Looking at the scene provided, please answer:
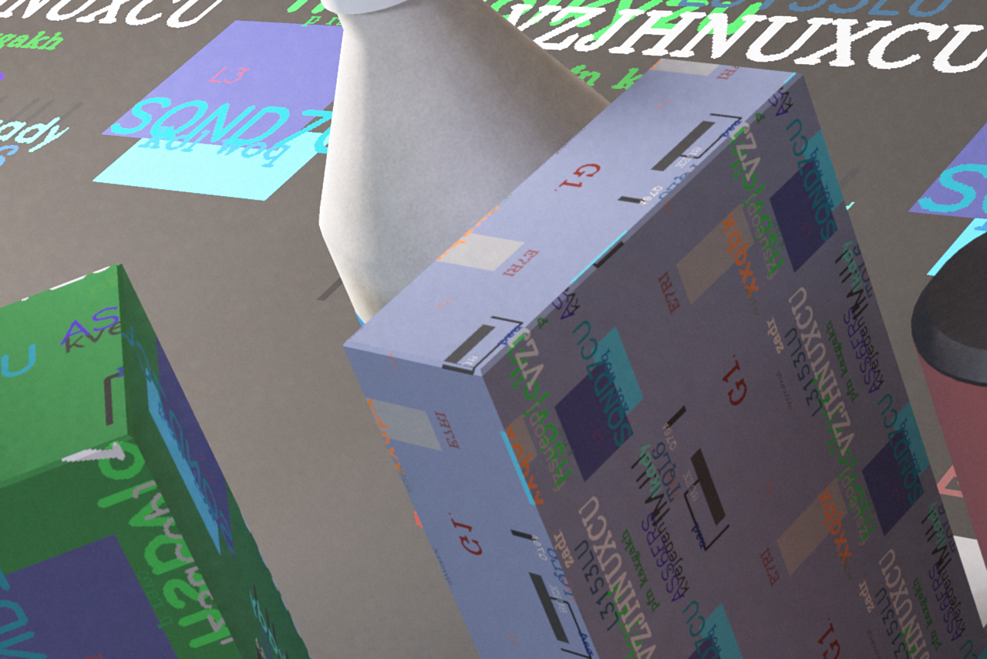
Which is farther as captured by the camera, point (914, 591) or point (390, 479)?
point (390, 479)

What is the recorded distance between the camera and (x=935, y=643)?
2.017ft

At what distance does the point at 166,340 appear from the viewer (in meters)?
0.907

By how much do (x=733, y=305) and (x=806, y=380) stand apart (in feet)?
0.092

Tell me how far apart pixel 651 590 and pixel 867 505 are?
0.211 feet

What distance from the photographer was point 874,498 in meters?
0.592

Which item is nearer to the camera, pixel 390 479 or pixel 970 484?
pixel 970 484

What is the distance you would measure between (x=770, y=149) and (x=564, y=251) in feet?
0.161

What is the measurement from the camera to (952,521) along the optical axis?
0.703m

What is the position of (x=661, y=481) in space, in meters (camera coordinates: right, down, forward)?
(0.031, 0.028, 0.545)

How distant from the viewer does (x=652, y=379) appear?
539 millimetres

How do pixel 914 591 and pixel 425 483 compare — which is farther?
pixel 914 591

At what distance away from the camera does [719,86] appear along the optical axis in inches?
22.15

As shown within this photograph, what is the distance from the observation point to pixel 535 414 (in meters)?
0.518

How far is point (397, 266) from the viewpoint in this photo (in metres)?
0.604

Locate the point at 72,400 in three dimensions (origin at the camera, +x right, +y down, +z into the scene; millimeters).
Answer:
(-77, 13, 542)

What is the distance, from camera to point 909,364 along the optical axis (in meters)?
0.763

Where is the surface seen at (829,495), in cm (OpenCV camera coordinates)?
(6.6, 3.2, 58.1)

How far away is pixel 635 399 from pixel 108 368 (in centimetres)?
9.8

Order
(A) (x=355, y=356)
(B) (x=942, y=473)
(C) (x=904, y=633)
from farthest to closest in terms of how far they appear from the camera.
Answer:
1. (B) (x=942, y=473)
2. (C) (x=904, y=633)
3. (A) (x=355, y=356)

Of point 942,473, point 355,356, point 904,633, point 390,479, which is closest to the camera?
point 355,356

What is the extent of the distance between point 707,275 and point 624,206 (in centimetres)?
2.2

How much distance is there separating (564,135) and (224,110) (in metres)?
0.441
